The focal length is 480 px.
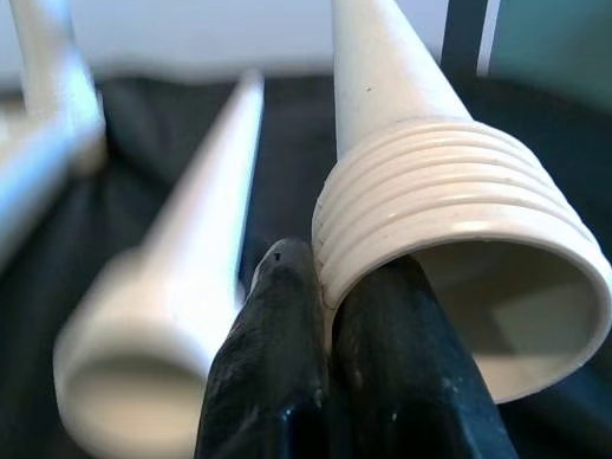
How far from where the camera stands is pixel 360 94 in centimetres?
12.8

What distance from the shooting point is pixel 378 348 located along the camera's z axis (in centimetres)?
6.2

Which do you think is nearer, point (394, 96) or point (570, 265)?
point (570, 265)

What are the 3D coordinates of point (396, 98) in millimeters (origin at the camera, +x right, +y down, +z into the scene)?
(21, -31, 114)

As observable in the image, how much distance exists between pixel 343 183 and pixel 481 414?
1.61 inches

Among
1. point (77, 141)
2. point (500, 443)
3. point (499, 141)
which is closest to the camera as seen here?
point (500, 443)

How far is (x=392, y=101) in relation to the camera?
0.370ft

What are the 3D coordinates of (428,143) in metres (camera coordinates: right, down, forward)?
(0.020, -0.014, 0.078)

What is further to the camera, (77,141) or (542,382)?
(77,141)

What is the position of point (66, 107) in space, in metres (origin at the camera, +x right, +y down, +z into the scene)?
(-0.173, -0.088, 0.334)

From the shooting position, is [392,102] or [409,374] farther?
[392,102]

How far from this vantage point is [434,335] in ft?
0.202

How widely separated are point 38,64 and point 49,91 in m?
0.019

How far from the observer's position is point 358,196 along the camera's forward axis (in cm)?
7.7

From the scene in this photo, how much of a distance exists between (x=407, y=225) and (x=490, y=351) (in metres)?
0.038

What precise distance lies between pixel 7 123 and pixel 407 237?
335 millimetres

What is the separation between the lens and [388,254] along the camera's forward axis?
0.067 meters

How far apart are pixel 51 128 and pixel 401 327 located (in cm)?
32.5

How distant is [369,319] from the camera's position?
0.214 ft

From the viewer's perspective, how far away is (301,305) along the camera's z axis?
6.6cm

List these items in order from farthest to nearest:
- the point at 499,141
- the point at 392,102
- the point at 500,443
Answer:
the point at 392,102
the point at 499,141
the point at 500,443

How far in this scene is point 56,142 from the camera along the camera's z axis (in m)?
0.311
